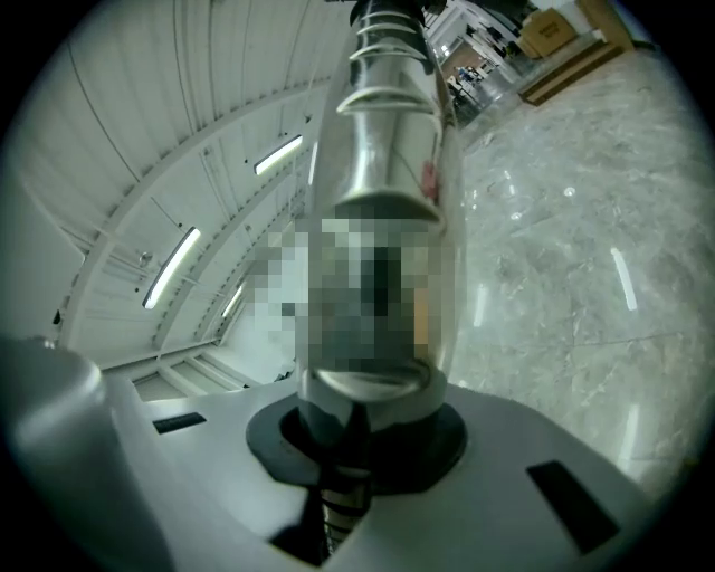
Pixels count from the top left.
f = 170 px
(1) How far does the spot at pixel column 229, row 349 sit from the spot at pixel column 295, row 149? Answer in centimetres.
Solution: 607.4cm
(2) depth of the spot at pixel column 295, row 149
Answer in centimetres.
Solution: 308.4cm
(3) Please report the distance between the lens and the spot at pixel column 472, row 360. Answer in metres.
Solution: 0.819m
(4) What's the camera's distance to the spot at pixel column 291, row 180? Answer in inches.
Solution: 157.4in
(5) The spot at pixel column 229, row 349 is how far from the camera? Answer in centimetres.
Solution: 458.1cm
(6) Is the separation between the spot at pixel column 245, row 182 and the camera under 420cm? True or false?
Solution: true
